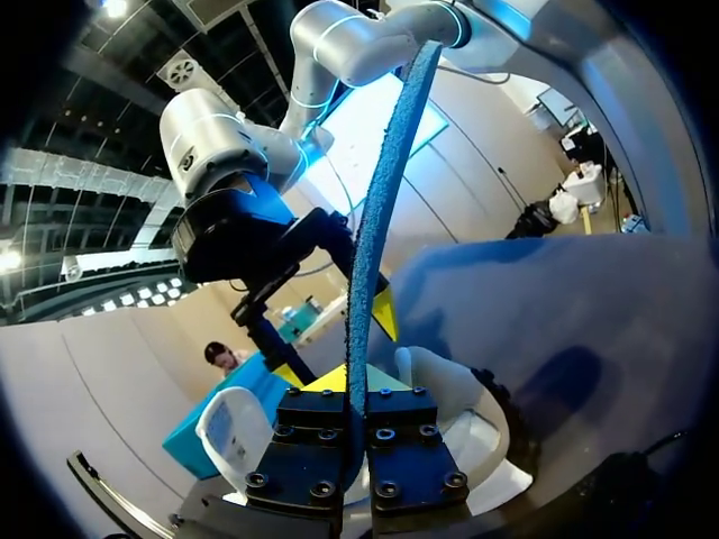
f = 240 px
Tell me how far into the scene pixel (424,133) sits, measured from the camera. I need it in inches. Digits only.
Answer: 51.8
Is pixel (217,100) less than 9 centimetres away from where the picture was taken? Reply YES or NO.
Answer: NO.
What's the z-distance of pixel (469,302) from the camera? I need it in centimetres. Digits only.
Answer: 34.6
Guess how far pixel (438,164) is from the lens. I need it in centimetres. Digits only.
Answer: 195.3
